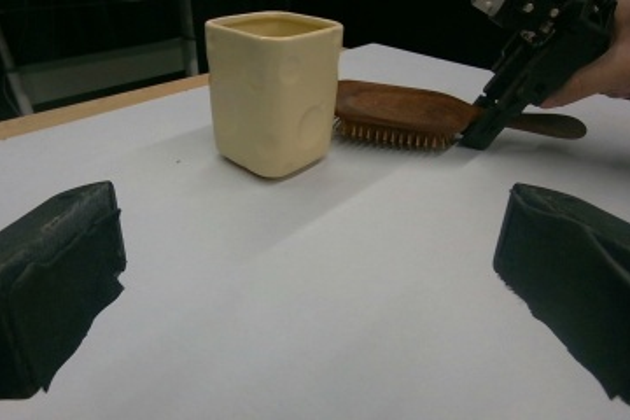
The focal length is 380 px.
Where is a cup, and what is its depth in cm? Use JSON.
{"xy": [272, 48], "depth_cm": 24.0}
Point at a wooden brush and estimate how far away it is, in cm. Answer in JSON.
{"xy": [391, 116], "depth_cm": 33.7}
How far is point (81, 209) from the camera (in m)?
0.075
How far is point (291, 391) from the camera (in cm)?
16.6
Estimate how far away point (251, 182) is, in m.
0.305
